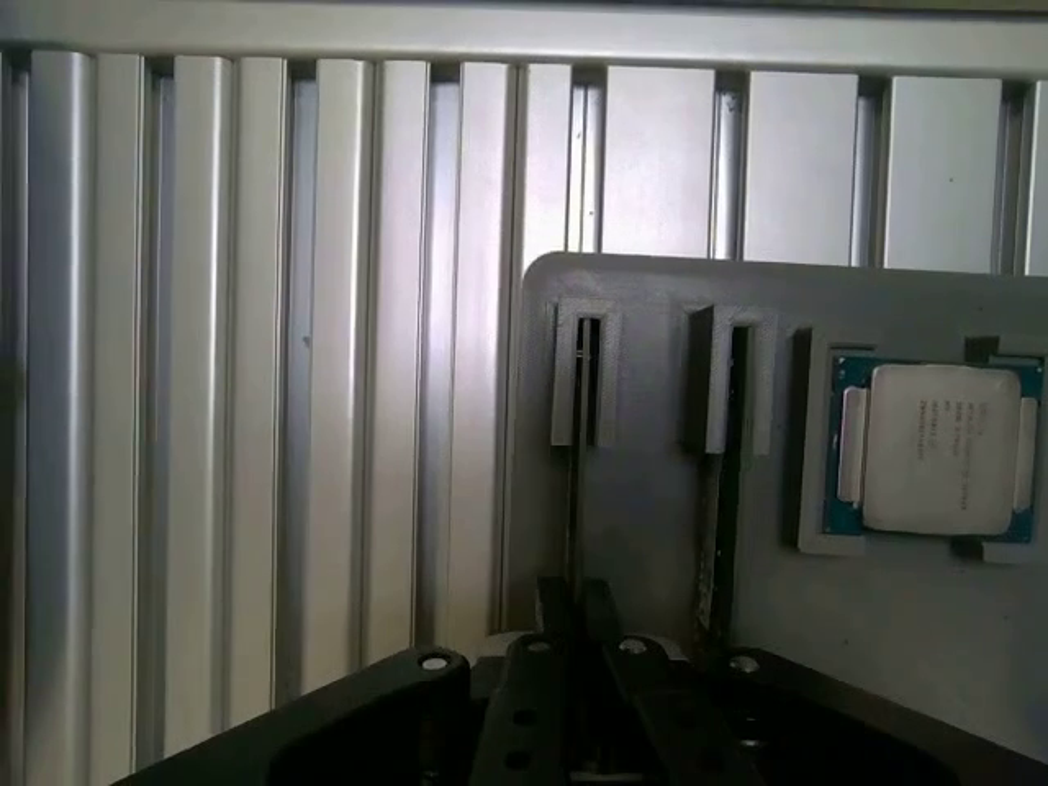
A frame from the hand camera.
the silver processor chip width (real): 39 millimeters
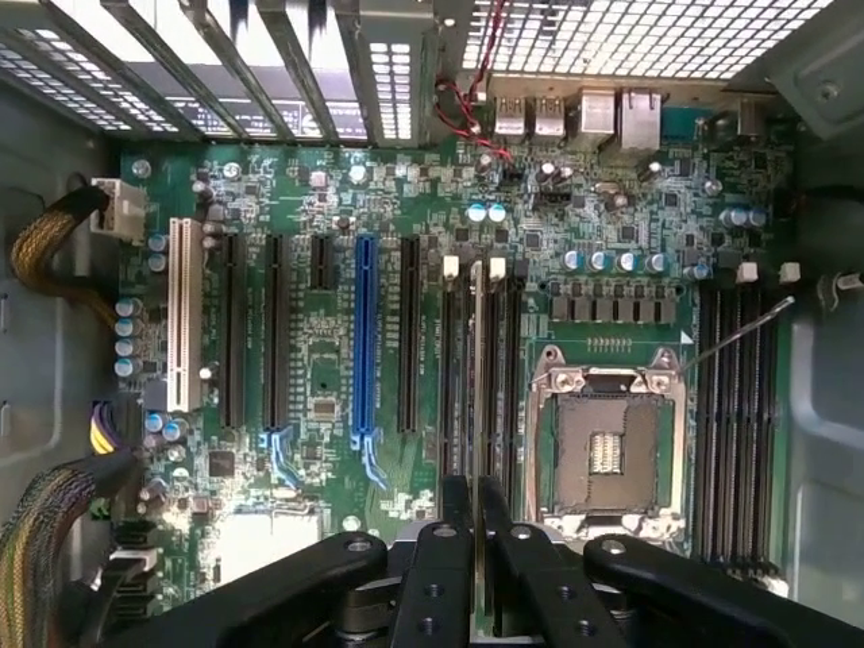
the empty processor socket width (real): 48 millimeters
